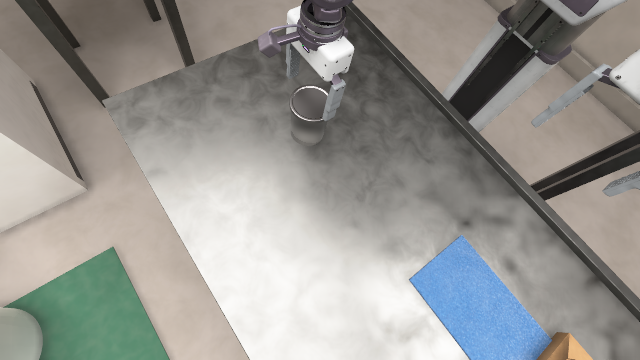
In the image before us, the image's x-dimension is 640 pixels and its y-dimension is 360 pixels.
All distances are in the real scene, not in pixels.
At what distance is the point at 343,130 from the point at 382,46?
29.7 cm

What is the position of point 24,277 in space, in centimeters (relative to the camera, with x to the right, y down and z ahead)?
(-121.2, 40.0, 125.7)

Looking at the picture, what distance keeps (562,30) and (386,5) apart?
1.703m

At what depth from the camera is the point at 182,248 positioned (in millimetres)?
1382

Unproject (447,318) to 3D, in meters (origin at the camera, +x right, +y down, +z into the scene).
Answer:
(0.243, 0.264, 0.583)

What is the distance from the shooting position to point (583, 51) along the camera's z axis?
2.094m

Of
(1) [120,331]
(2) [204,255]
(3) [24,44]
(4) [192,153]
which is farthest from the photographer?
(3) [24,44]

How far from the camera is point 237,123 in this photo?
2.295 feet

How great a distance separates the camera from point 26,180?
3.854 ft

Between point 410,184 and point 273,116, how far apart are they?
0.354m

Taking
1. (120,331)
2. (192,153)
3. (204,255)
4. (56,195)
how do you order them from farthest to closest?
(56,195)
(120,331)
(192,153)
(204,255)

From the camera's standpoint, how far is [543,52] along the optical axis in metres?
0.831

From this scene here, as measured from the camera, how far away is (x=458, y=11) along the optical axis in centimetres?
230.4

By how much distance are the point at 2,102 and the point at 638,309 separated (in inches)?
76.59

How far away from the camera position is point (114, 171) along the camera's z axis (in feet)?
4.853

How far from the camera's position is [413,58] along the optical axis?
6.714 ft

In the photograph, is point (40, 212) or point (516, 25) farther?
point (40, 212)

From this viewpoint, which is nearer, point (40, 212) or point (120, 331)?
point (120, 331)

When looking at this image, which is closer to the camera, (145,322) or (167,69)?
(145,322)

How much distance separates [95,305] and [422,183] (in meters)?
1.361

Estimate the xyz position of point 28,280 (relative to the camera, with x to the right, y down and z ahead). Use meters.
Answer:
(-1.193, 0.411, 1.254)

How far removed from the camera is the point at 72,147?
4.916ft

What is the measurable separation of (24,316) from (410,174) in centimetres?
149.4
